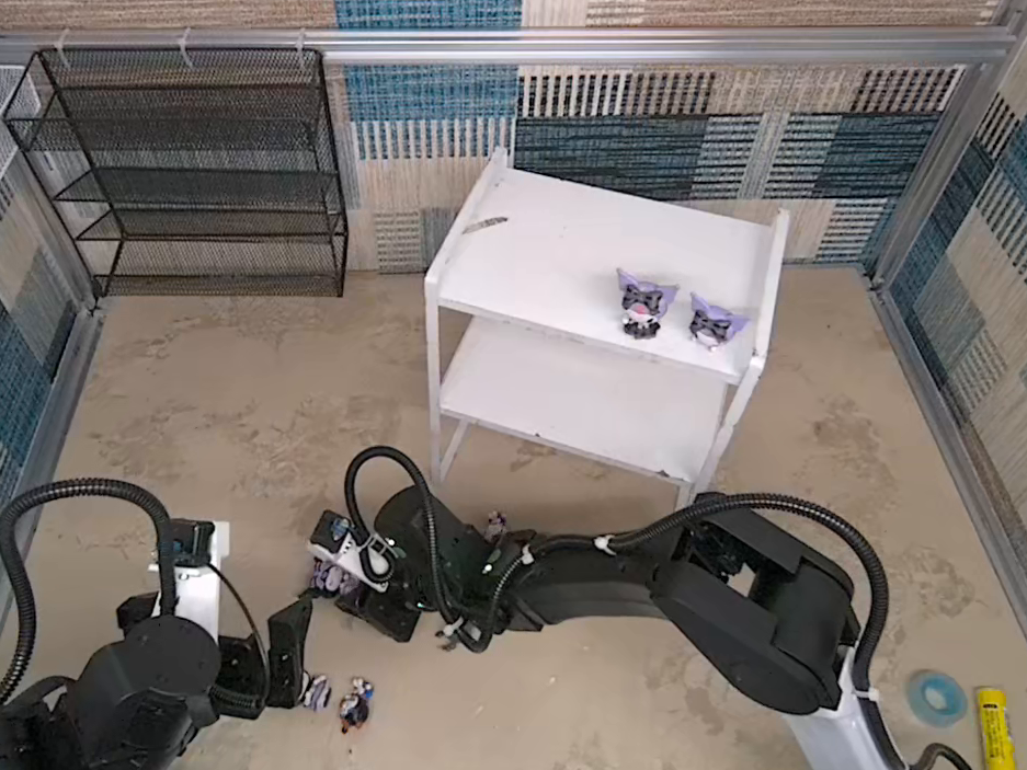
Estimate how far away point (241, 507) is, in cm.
99.9
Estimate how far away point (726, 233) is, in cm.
80.9
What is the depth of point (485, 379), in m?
0.916
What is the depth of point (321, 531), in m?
0.812
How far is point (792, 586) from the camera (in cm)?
55.1
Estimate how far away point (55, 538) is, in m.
0.976
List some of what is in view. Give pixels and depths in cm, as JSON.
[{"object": "purple hood Kuromi figure", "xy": [709, 325], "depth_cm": 68.0}, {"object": "black wire mesh shelf", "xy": [179, 185], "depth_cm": 114.0}]
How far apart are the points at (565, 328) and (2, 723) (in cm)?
49.4
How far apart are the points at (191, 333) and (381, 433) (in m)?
0.328
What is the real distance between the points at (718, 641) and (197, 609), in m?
0.353
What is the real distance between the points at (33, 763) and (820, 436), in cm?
92.3
